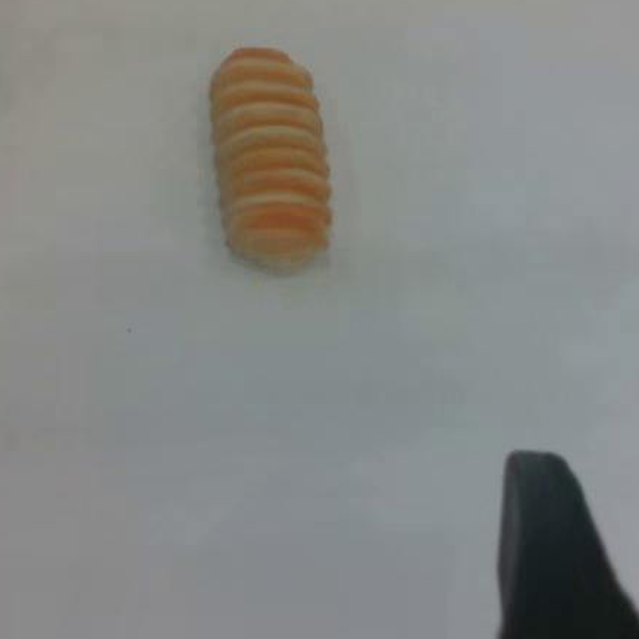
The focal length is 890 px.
Query: Could you tell me whether the bread at (x=271, y=165) would fit into a gap 20 centimetres wide?
Result: Yes.
Query: How far from the camera would you say the bread at (x=271, y=165) is? Roughly is fine. Say it as you would aloud.
Result: Forty-nine centimetres.
